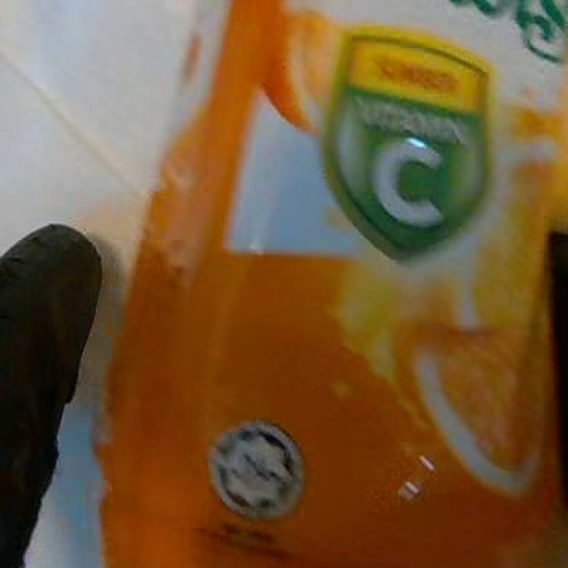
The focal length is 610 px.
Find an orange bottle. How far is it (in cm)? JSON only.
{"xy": [331, 388], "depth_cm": 7.1}
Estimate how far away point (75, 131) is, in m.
0.105
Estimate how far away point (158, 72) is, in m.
0.106
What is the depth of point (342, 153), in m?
0.072
